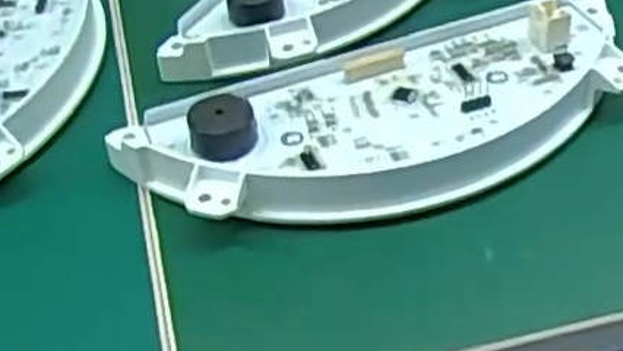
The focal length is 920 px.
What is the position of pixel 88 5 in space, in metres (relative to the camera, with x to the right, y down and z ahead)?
(-0.089, -0.068, 0.364)

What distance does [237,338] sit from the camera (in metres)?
0.271

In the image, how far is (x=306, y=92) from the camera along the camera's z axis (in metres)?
0.309

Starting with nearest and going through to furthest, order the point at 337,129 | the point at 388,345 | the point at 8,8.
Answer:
the point at 388,345 → the point at 337,129 → the point at 8,8

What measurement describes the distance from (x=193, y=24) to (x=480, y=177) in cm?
12.7

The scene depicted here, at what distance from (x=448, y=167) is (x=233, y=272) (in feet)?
0.235

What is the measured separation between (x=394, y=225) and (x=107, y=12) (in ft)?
0.541

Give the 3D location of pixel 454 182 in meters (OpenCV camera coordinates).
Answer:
(0.043, 0.002, 0.280)

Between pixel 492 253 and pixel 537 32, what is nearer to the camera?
pixel 492 253

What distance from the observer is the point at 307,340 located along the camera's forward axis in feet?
0.882

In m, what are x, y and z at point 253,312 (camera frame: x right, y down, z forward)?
(-0.017, 0.040, 0.273)

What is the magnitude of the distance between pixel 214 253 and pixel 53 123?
3.10 inches

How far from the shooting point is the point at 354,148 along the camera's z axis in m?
0.288

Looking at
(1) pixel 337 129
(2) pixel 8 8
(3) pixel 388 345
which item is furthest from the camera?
(2) pixel 8 8

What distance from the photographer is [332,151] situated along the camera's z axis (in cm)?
28.8

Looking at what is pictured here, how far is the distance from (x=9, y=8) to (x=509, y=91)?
200 millimetres

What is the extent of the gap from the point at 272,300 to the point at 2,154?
10.2cm

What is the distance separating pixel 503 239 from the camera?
275 millimetres

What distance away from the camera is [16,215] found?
0.301 m

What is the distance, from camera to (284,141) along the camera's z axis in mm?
294

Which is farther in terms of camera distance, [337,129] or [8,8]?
[8,8]

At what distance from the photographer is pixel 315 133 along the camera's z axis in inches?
11.59

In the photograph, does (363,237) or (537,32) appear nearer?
(363,237)
